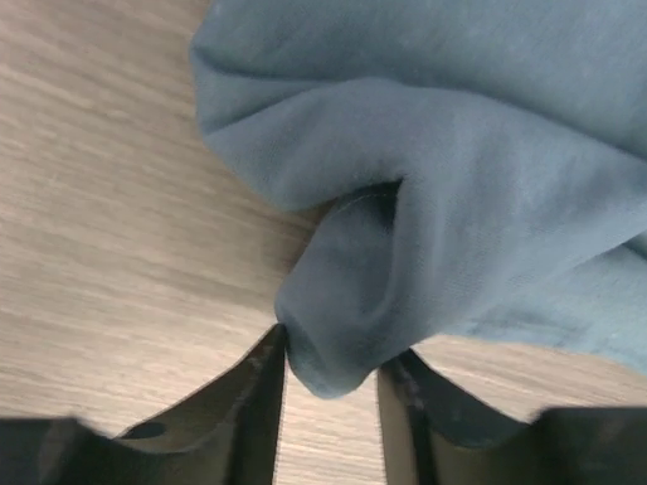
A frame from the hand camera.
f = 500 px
Right now, the cloth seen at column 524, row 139 is 0.078 metres from the gripper tips.
